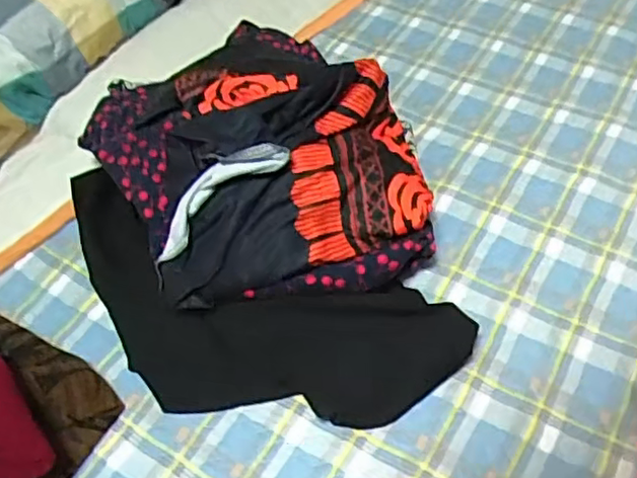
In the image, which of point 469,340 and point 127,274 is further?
point 127,274

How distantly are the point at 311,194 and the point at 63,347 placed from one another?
1.035ft

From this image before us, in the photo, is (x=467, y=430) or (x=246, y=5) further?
(x=246, y=5)

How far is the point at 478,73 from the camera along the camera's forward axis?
93.2cm

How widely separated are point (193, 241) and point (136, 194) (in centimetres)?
9.4

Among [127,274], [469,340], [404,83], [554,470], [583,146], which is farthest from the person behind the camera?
[404,83]

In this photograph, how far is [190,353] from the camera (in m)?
0.671

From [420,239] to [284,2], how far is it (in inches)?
24.41

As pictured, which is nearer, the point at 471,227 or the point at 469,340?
the point at 469,340

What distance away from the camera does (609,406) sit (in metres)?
0.614

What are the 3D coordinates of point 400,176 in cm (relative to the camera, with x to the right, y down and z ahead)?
(8.1, -6.2, 65.3)

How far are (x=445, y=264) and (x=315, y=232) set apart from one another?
16.4 centimetres

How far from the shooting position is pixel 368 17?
1.051 metres

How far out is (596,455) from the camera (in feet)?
1.916

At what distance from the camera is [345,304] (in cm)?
65.8

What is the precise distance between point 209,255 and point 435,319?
23.1 cm

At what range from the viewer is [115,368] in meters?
0.673

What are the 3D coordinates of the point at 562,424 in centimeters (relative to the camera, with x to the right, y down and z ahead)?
(22.5, 17.2, 60.4)

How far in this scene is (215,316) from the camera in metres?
0.670

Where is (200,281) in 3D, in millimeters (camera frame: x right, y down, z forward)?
(-117, 42, 651)

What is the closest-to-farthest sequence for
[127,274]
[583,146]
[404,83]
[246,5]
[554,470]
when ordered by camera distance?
[554,470] → [127,274] → [583,146] → [404,83] → [246,5]

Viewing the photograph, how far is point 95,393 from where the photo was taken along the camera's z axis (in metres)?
0.648

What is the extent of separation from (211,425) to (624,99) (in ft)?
2.219
